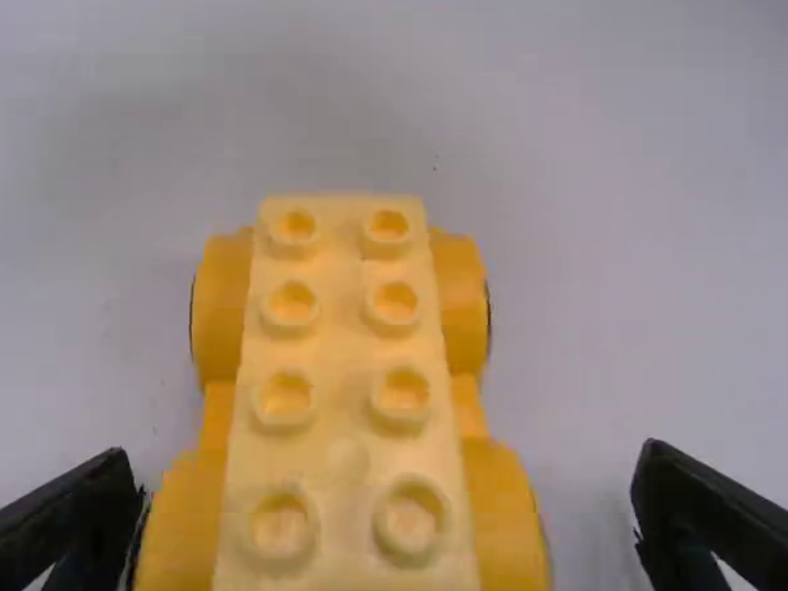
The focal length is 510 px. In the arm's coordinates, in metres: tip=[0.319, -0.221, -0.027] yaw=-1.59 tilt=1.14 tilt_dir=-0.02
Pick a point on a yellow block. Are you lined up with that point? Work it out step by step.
Yellow block: at (346, 499)
Where the gripper would land if lowered straight down: (384, 472)
Error right in the picture ~ -0.006 m
Error up in the picture ~ -0.013 m
Picture right, in the arm's axes = (cos(yaw), sin(yaw)) = (cos(-1.59), sin(-1.59)) = (-0.019, -1.000)
Picture up, in the arm's axes = (-sin(yaw), cos(yaw)) = (1.000, -0.019)
Move = error right * picture right + error up * picture up = -0.006 * (-0.019, -1.000) + (-0.013) * (1.000, -0.019) = (-0.013, 0.006) m
New position = tip + move = (0.319, -0.221) + (-0.013, 0.006) = (0.306, -0.215) m
Distance to move = sqrt((-0.013)**2 + 0.006**2) = 0.014 m
Lined up (within 0.02 m)? 0.014 < 0.02, so yes
